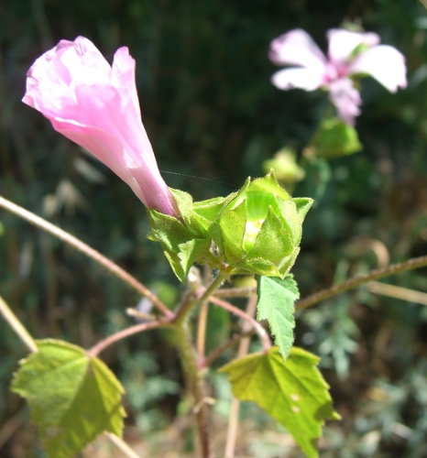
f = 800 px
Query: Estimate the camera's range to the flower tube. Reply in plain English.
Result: From the viewpoint of this photo, the flower tube is 5.6 in away.
